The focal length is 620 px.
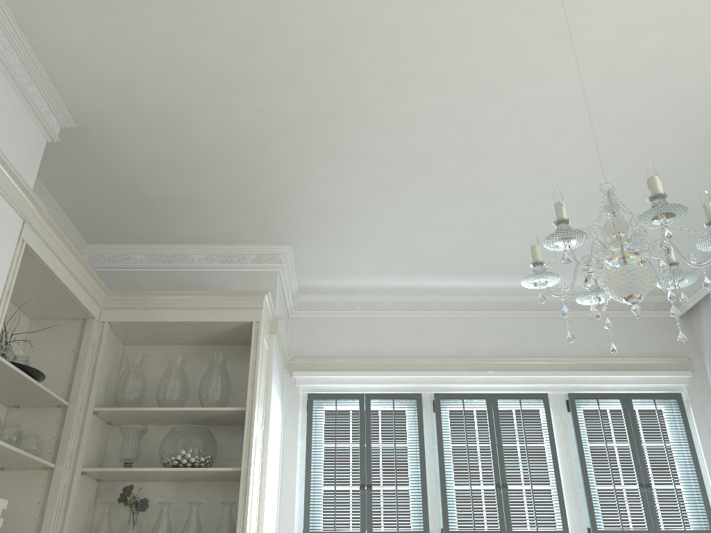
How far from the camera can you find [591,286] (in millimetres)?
1923

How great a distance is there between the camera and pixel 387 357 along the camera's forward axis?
4.82 meters

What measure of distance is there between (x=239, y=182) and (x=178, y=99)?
28.2 inches

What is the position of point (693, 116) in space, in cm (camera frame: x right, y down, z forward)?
(172, -77, 314)

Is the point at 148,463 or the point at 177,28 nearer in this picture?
the point at 177,28

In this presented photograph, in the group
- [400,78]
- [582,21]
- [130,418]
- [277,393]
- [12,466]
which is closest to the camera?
[582,21]

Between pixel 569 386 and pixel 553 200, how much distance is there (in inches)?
66.0

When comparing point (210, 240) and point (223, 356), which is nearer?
point (223, 356)

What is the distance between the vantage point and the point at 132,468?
3.30 m

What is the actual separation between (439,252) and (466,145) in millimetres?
1191

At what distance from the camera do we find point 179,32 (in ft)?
8.70

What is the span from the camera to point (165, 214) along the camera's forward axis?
154 inches

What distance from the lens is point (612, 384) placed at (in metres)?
4.73

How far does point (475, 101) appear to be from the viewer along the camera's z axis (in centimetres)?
304

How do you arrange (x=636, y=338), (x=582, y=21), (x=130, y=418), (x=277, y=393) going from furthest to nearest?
(x=636, y=338) → (x=277, y=393) → (x=130, y=418) → (x=582, y=21)

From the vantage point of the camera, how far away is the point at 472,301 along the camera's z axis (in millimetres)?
5007

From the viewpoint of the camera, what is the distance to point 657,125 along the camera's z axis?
3195 mm

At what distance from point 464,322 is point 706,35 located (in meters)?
2.79

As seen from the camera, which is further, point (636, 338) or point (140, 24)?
point (636, 338)

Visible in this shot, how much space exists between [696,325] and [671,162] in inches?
79.0

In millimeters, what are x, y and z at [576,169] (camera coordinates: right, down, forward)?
(1267, -555, 3528)

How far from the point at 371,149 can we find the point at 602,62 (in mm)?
1213

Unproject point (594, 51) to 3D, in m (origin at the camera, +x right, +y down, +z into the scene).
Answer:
(1.07, -0.96, 2.75)
